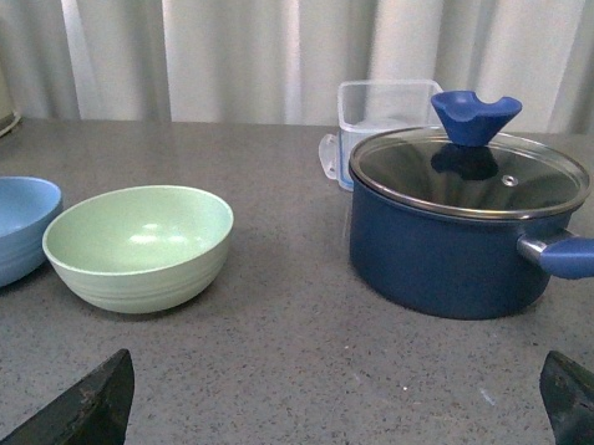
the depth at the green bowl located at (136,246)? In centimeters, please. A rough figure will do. about 42 cm
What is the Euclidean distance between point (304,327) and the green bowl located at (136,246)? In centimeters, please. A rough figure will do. about 17 cm
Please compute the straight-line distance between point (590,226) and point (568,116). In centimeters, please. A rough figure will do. about 34 cm
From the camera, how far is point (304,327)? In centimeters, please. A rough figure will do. about 35 cm
